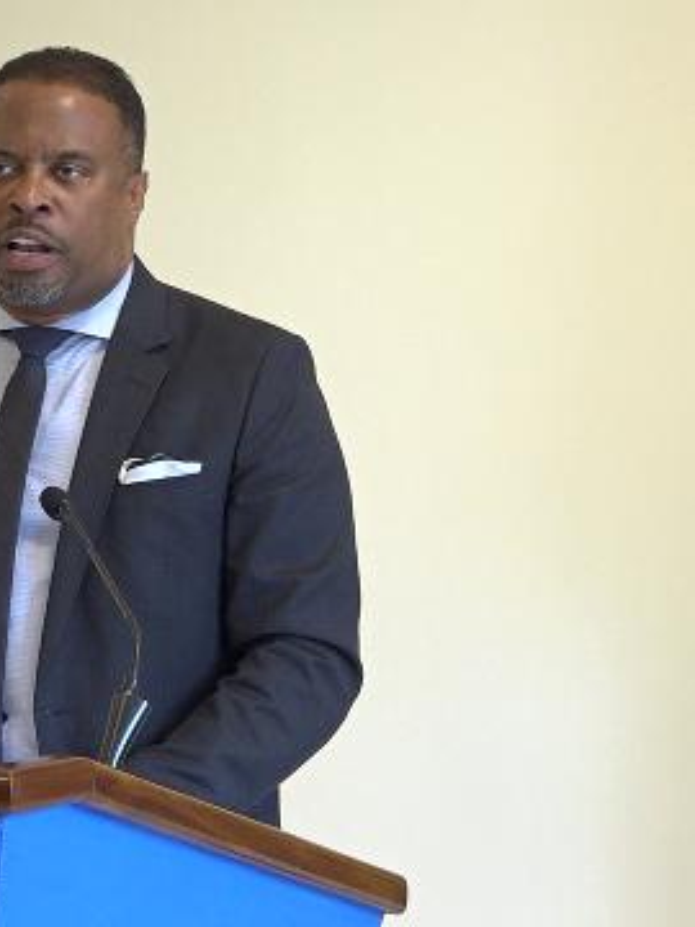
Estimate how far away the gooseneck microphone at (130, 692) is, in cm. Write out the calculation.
Edge pixels: (56, 486), (121, 767)
Real size parallel to the image plane ~ 25.9 cm
Size in pixels = sqrt((121 - 56)**2 + (767 - 486)**2) = 288 px
Focal length ~ 2370 px
Distance from the camera = focal length * real size / size in pixels = 2370 * 25.9 / 288 = 213.1 cm
